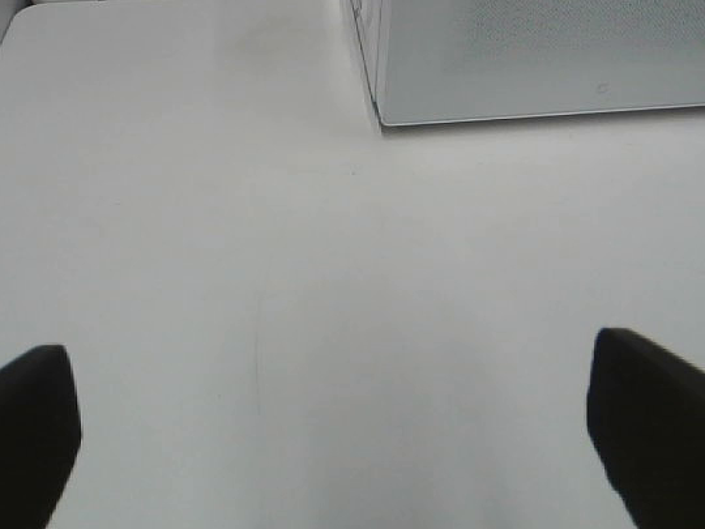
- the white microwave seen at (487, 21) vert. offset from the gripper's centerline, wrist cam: 3.2 cm up.
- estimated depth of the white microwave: 48.6 cm.
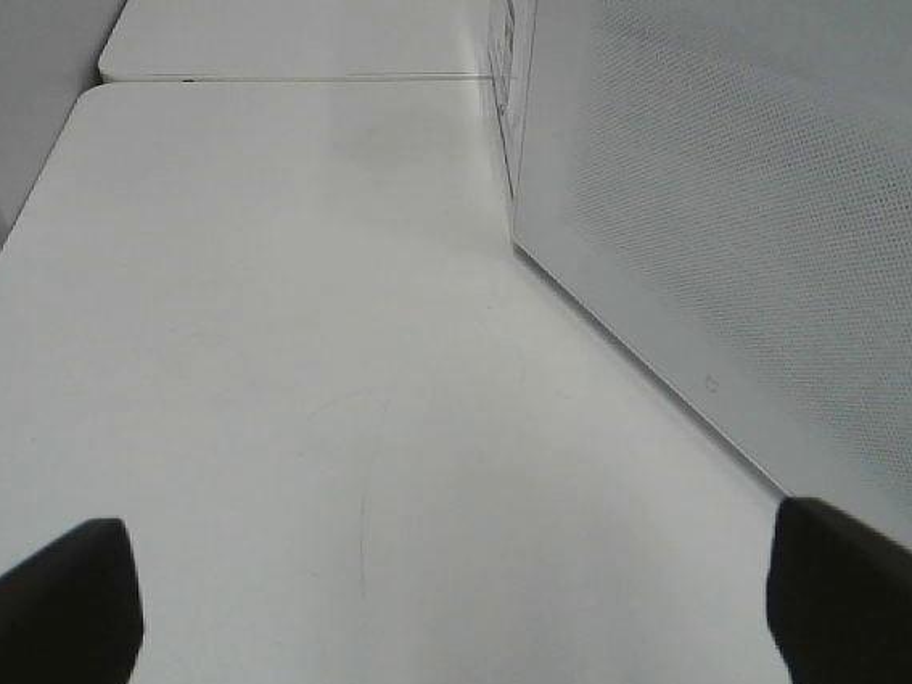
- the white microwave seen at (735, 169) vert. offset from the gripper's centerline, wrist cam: 2.3 cm up.
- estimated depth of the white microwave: 34.4 cm.
